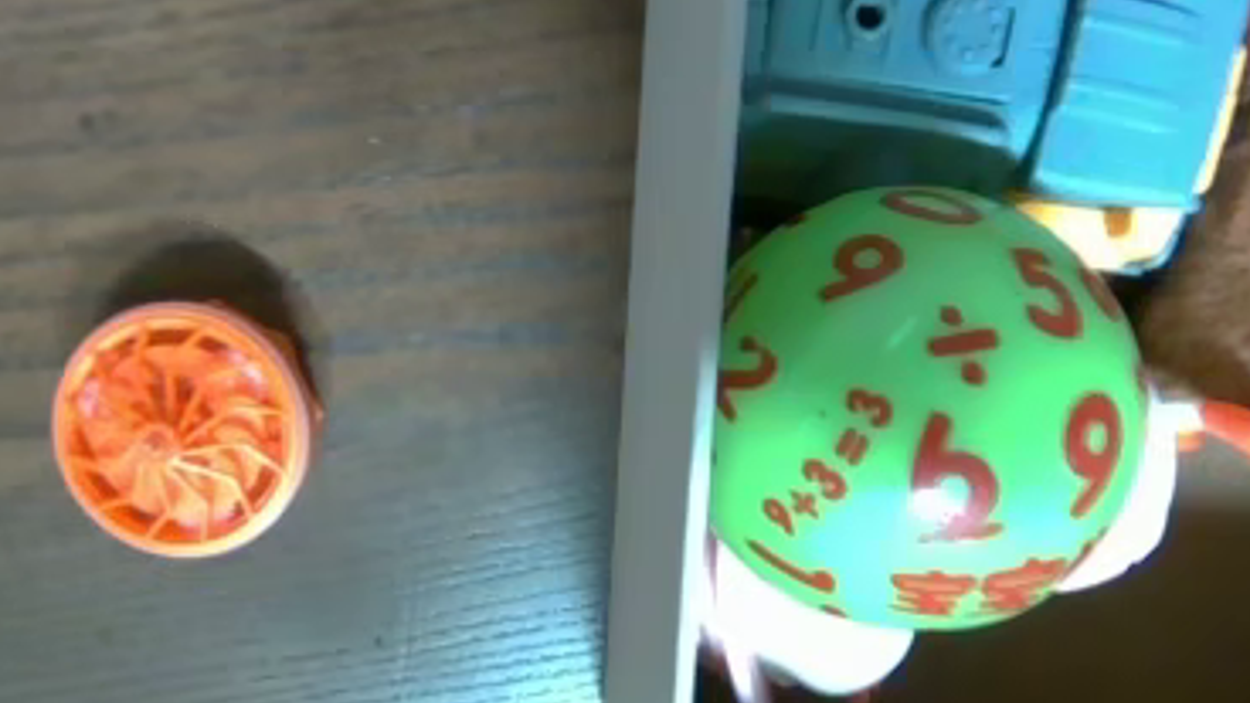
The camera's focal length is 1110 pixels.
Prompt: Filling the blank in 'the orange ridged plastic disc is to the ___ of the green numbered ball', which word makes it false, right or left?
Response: Right.

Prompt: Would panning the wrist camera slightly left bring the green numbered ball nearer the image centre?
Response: No.

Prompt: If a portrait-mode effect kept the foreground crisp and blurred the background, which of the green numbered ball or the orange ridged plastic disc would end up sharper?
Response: The green numbered ball.

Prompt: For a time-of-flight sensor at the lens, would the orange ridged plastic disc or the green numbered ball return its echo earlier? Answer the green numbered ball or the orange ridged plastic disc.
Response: The green numbered ball.

